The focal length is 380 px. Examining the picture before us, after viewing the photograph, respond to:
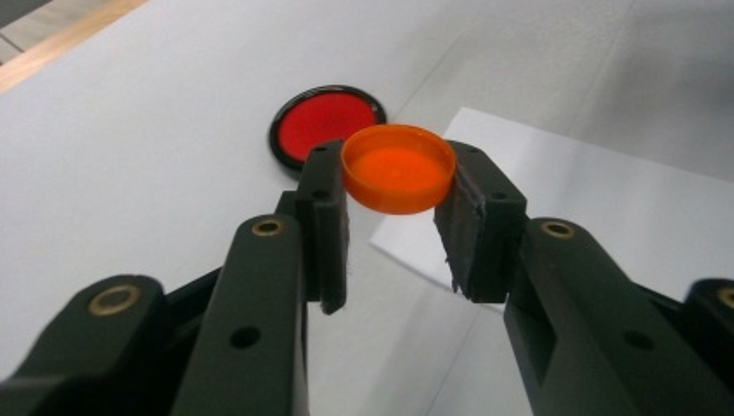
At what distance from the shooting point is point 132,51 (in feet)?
1.01

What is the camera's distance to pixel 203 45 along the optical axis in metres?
0.30

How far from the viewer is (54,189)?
0.743 ft

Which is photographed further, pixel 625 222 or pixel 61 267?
pixel 61 267

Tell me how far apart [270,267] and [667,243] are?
17.7 cm

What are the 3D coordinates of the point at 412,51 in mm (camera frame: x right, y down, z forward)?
(33, -109, 260)

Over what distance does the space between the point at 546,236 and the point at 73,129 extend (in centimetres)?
30.7

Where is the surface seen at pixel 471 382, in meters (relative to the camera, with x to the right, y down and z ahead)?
(0.040, 0.066, 0.141)

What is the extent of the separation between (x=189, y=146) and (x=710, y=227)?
275mm

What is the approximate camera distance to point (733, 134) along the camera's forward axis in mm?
190

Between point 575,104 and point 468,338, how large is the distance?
152mm

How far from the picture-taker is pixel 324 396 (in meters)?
0.14

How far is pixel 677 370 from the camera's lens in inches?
1.77

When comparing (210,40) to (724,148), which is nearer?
(724,148)

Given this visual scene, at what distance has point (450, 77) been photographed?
241 mm

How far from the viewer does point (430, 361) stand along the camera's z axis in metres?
0.15

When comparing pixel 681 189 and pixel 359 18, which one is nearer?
pixel 681 189
